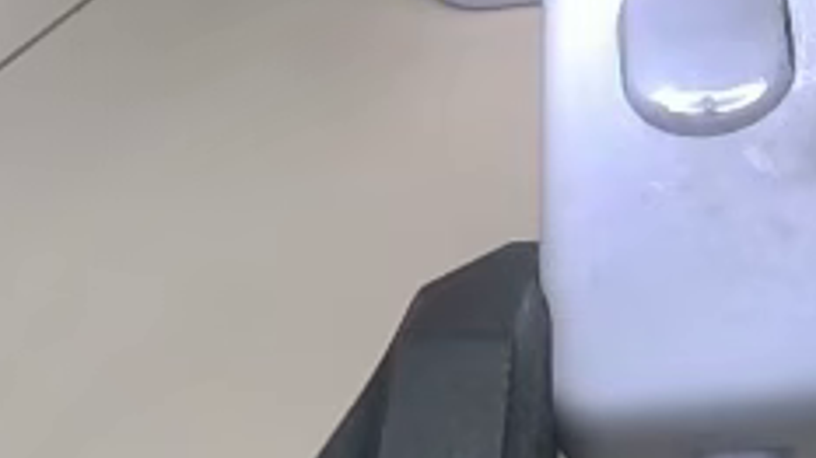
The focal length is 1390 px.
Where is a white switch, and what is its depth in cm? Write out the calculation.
Position in the image: (702, 12)
Endpoints: (621, 43), (789, 43)
Size in pixels = 789 - 621 = 168 px
Actual size ≈ 1.1 cm
Distance = focal length * actual size / size in pixels = 1390 * 1.1 / 168 = 9.1 cm
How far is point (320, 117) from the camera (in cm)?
24.9
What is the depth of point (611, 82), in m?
0.095
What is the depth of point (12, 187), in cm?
23.4
